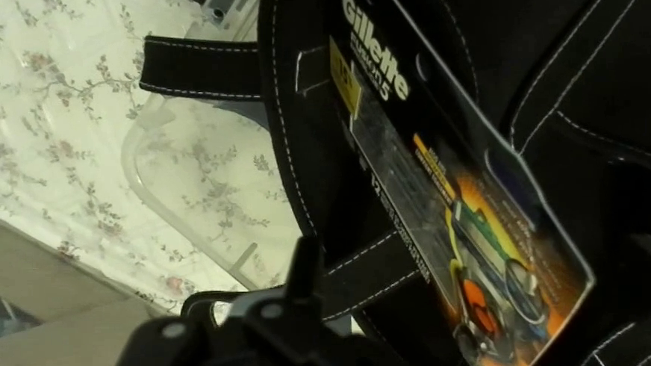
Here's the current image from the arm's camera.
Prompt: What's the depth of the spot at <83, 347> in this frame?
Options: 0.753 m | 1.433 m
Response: 0.753 m

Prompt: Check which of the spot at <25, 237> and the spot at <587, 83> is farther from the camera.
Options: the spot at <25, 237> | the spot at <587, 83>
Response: the spot at <25, 237>

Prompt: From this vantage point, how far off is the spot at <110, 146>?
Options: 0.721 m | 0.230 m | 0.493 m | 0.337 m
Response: 0.721 m

